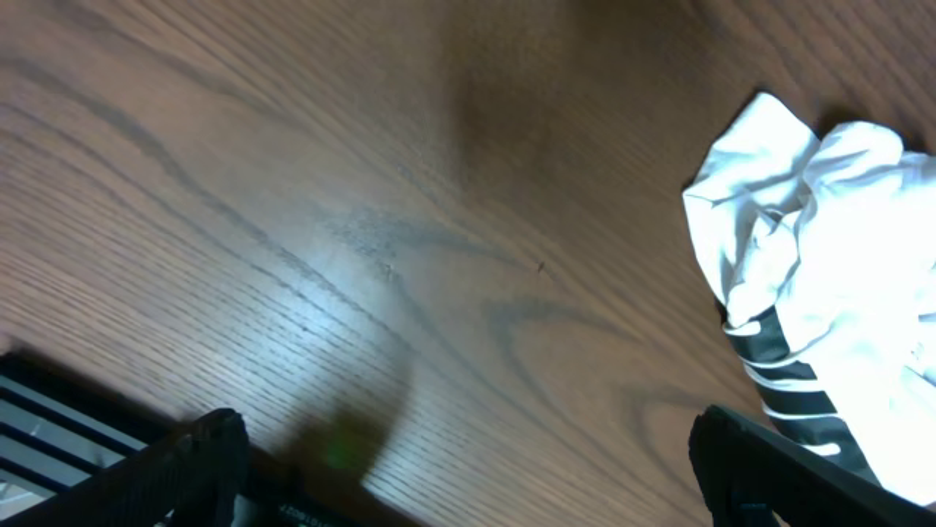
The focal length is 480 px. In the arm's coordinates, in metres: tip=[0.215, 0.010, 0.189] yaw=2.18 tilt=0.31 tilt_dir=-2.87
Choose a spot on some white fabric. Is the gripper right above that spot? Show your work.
White fabric: at (810, 211)
Spot straight below the gripper: (434, 265)
Offset right in the picture: about 0.234 m
Offset up in the picture: about 0.036 m
Picture right, in the arm's axes = (cos(yaw), sin(yaw)) = (cos(2.18), sin(2.18)) = (-0.572, 0.820)
Picture up, in the arm's axes = (-sin(yaw), cos(yaw)) = (-0.820, -0.572)
Move = offset right * picture right + offset up * picture up = 0.234 * (-0.572, 0.820) + 0.036 * (-0.820, -0.572) = (-0.163, 0.171) m
New position = tip + move = (0.215, 0.010) + (-0.163, 0.171) = (0.052, 0.181) m
Length of the move = sqrt((-0.163)^2 + 0.171^2) = 0.236 m
Lined up (within 0.02 m)? 0.236 >= 0.02, so no
